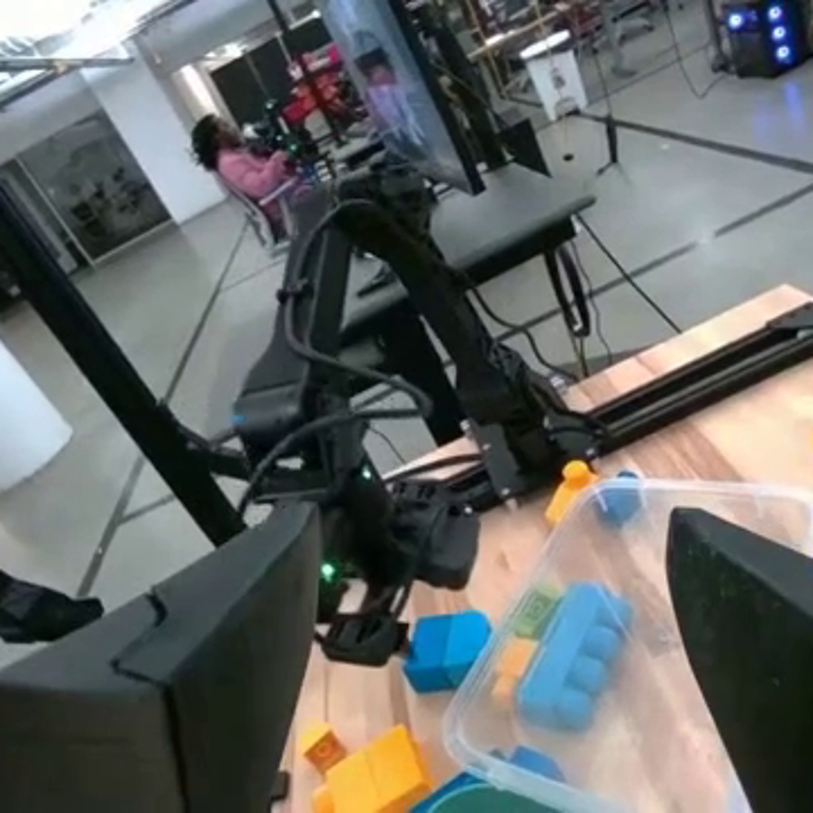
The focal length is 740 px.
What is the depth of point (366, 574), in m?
0.583
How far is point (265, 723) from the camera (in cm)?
8.1
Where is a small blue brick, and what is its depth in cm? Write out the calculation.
Pixel: (565, 680)
Opposite edges: (546, 726), (604, 589)
Size in pixels = √((604 - 546)² + (726 - 589)²) = 149 px
Real size ≈ 12.5 cm
Distance = focal length × real size / size in pixels = 740 × 12.5 / 149 = 62.1 cm
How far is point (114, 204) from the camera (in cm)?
555.3
